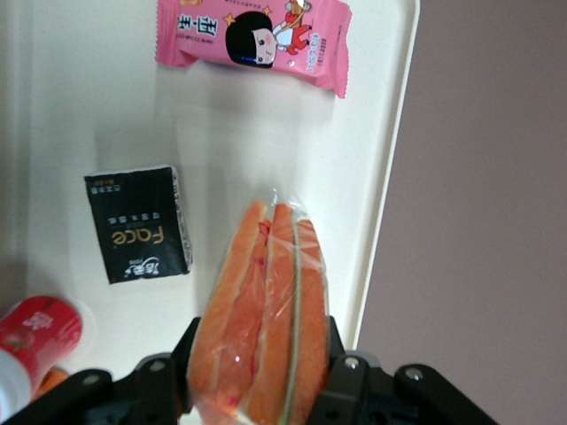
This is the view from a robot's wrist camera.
With respect to the pink packet, the small black box seen at (141, 224) is positioned to the left in the frame.
Which way the small black box seen at (141, 224) moves to reach the sandwich, left or right in the image: right.
The vertical direction in the picture that takes the sandwich to the tray seen at (221, 132) is up.
In terms of distance from the viewer, the sandwich is, compared with the pink packet, closer.
Along the image's vertical axis, the small black box seen at (141, 224) is displaced from the sandwich in this direction: up.
